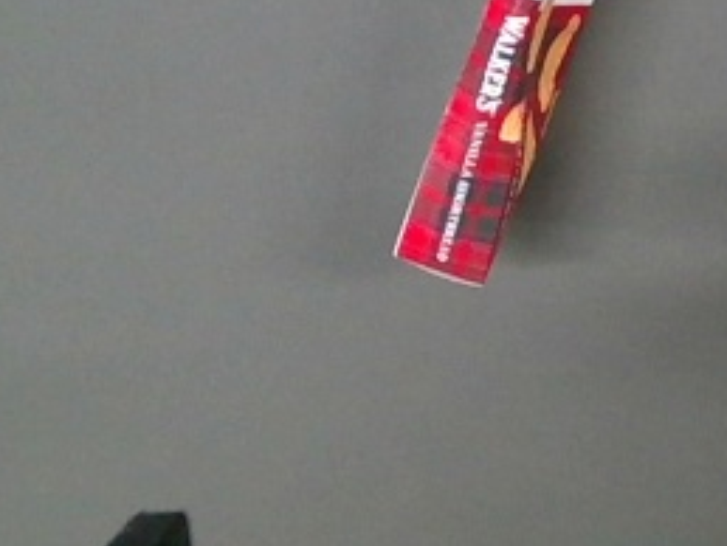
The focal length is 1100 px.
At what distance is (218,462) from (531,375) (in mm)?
186

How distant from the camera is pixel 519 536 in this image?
623 mm

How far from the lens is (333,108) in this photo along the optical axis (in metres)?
0.566

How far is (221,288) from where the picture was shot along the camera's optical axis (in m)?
0.615

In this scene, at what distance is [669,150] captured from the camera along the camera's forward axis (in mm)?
529

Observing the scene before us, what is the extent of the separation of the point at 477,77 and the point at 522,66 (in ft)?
0.062

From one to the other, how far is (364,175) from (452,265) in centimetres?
12.6

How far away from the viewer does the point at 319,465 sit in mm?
637

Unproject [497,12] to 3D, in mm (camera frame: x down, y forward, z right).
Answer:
(-103, 423, 52)

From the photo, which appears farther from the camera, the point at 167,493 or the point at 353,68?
the point at 167,493

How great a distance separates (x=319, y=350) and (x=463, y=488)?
11.1cm

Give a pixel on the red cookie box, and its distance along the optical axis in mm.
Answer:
(528,68), 441 mm

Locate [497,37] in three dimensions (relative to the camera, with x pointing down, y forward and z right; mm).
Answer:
(-92, 423, 52)

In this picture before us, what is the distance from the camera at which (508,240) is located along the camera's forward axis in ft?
1.858

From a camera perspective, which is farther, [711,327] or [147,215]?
[147,215]

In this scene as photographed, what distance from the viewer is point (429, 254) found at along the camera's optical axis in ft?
1.520

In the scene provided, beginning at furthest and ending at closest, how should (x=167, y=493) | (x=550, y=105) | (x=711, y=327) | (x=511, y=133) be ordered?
(x=167, y=493) > (x=711, y=327) > (x=550, y=105) > (x=511, y=133)

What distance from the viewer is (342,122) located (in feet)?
1.861
